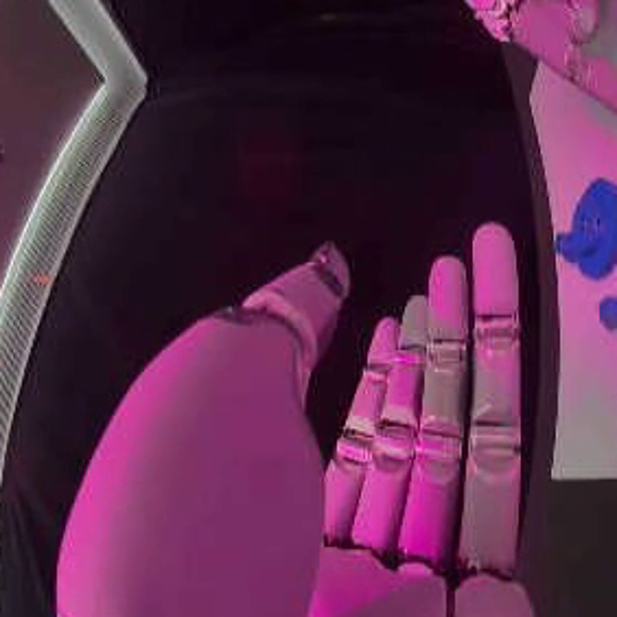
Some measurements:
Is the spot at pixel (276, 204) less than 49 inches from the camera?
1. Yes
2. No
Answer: 1.
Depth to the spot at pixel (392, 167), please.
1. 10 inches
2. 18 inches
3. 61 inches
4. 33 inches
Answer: 4.
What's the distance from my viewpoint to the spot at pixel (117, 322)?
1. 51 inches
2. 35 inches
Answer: 2.
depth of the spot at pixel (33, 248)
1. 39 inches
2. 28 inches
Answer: 1.
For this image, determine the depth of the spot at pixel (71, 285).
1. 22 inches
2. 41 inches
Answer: 2.
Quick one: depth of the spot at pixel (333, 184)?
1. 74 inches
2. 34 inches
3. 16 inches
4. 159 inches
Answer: 2.
